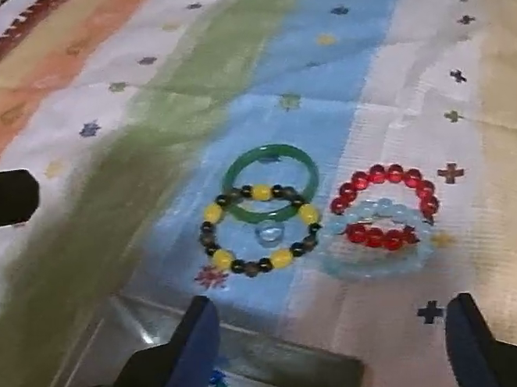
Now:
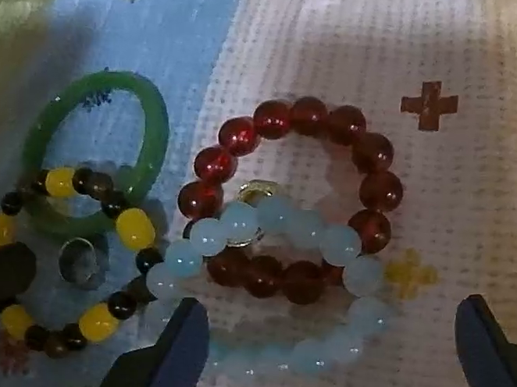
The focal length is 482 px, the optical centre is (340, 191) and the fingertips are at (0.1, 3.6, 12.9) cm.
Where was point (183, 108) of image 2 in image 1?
[326, 167]
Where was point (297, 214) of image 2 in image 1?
[394, 206]
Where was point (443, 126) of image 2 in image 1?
[456, 182]
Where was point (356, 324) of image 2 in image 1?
[416, 259]
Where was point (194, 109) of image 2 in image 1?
[333, 168]
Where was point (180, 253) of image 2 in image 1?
[333, 224]
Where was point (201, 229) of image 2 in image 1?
[345, 214]
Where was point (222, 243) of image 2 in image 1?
[358, 218]
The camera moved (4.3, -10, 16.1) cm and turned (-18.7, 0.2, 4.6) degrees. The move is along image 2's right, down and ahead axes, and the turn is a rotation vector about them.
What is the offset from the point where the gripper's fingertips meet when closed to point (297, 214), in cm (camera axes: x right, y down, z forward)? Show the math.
In image 1: (394, 206)
Lens distortion: small
Without the rotation = (394, 206) rotated by (18.7, -0.2, -4.6) degrees = (389, 40)
Parallax in y = 40 - 214 = -174 px
Pixels from centre = 40 - 191 = -151 px
Depth = (focal length * move down - pixels from centre * move ahead) / parallax = (482 * (-10) - (-151) * 16.1) / (-174) = (-4820 - (-2431.1)) / (-174) = -2388.9 / (-174) = 13.7 cm
Right of the camera = (x - centre x) * depth / focal length = (297 - 340) * 13.7 / 482 = -1.2 cm
Down from the camera = (y - centre y) * depth / focal length = (214 - 191) * 13.7 / 482 = 0.7 cm
From the fingertips = (right, down, depth) - fingertips = (-1.2, 0.7, 13.7) - (0.1, 3.6, 12.9) = (-1.3, -2.9, 0.8) cm
Would the fingertips close on that exact spot? no
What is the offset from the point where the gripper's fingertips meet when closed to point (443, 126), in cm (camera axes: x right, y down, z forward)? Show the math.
In image 1: (456, 182)
Lens distortion: small
Without the rotation = (456, 182) rotated by (18.7, -0.2, -4.6) degrees = (454, 8)
Parallax in y = 8 - 126 = -118 px
Pixels from centre = 8 - 191 = -183 px
Depth = (focal length * move down - pixels from centre * move ahead) / parallax = (482 * (-10) - (-183) * 16.1) / (-118) = (-4820 - (-2946.3)) / (-118) = -1873.7 / (-118) = 15.9 cm
Right of the camera = (x - centre x) * depth / focal length = (443 - 340) * 15.9 / 482 = 3.4 cm
Down from the camera = (y - centre y) * depth / focal length = (126 - 191) * 15.9 / 482 = -2.1 cm
From the fingertips = (right, down, depth) - fingertips = (3.4, -2.1, 15.9) - (0.1, 3.6, 12.9) = (3.3, -5.7, 3.0) cm
Would the fingertips close on that exact spot? no
